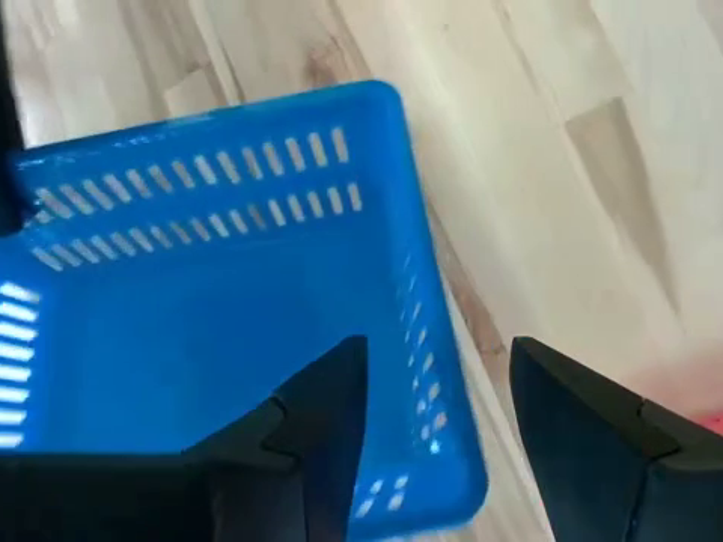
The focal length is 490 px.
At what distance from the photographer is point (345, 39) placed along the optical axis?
307 mm

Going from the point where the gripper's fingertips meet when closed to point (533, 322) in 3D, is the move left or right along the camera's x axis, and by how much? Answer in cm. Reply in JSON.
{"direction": "right", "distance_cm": 7.8}

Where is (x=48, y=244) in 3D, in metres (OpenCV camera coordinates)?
(-0.111, -0.009, 0.184)

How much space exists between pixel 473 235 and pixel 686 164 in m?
0.117

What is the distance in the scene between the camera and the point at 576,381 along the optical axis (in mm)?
78

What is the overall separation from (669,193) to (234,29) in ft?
0.951

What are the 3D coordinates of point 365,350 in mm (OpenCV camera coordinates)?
(1, 16, 98)

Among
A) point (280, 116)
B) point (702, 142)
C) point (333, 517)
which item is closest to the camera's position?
point (333, 517)

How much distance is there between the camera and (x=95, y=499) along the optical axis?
3.6 cm

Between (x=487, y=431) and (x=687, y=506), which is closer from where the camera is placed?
(x=687, y=506)

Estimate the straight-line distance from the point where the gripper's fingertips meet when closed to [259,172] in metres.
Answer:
0.094

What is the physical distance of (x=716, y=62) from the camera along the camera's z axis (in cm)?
23.4

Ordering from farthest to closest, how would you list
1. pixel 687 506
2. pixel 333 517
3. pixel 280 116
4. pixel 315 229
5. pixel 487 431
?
1. pixel 487 431
2. pixel 315 229
3. pixel 280 116
4. pixel 333 517
5. pixel 687 506

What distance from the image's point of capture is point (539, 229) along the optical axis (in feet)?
0.875

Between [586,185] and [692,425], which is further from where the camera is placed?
[586,185]

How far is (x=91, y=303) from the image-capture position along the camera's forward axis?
0.681 ft

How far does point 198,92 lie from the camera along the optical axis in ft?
1.136

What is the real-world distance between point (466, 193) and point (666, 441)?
23.3 cm

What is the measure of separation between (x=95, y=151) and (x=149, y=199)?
0.027 metres

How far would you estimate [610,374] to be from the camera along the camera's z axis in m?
0.255

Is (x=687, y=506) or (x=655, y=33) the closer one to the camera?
(x=687, y=506)

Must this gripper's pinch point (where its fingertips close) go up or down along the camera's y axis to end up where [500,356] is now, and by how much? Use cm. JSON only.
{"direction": "down", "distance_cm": 2.9}

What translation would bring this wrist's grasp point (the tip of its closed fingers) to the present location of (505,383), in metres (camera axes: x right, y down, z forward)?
(0.064, 0.045, 0.167)

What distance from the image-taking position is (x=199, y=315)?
20.1cm

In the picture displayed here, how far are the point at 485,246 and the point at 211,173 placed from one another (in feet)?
0.550

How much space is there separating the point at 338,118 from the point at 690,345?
220 millimetres

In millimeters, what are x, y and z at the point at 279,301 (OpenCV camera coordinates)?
(-32, 12, 197)
